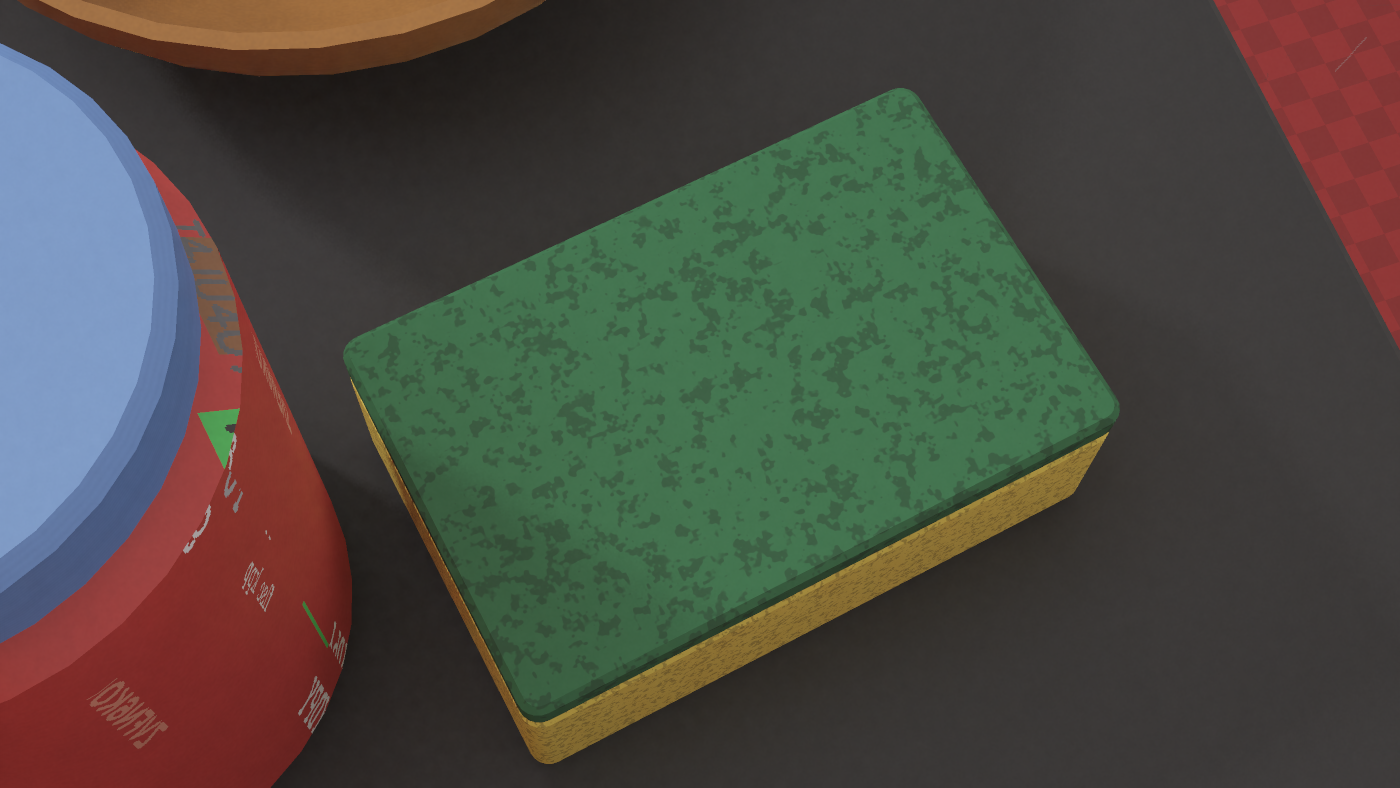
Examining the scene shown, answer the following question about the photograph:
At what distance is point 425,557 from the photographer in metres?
0.309

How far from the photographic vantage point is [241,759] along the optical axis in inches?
10.62

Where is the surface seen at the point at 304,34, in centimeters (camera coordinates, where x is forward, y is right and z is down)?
(29.8, -5.9, -5.4)

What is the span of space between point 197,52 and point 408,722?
0.346 feet

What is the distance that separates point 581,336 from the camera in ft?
0.940

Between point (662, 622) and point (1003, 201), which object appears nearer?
point (662, 622)

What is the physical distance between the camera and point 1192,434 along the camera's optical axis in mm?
319

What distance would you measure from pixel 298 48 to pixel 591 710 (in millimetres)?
107

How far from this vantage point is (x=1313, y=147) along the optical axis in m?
1.273

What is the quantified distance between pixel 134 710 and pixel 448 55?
0.150 metres

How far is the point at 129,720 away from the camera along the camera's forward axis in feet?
0.754

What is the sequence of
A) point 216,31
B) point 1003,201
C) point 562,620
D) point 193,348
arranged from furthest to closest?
point 1003,201 > point 216,31 > point 562,620 > point 193,348

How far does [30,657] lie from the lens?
20.5 cm

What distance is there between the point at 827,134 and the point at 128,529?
0.441 ft

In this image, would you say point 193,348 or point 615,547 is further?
point 615,547

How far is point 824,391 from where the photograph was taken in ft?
0.932

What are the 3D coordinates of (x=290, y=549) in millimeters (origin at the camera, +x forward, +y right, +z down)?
(251, -52, 20)
